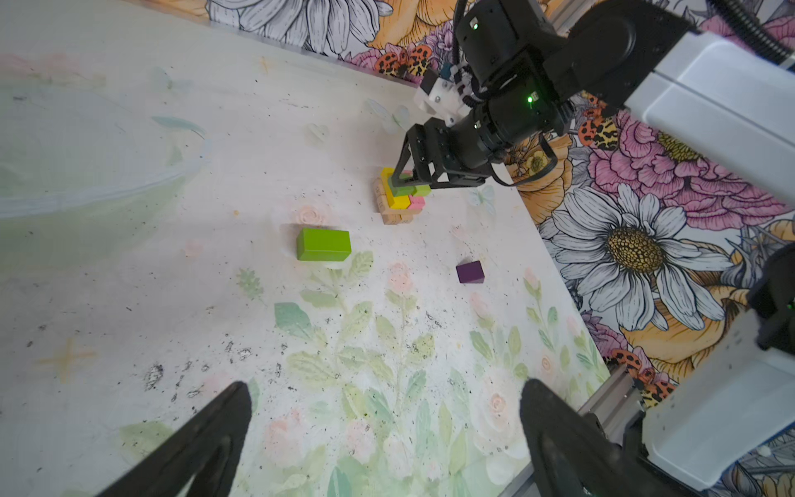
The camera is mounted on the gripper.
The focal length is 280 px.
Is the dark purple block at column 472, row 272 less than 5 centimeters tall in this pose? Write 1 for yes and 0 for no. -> 1
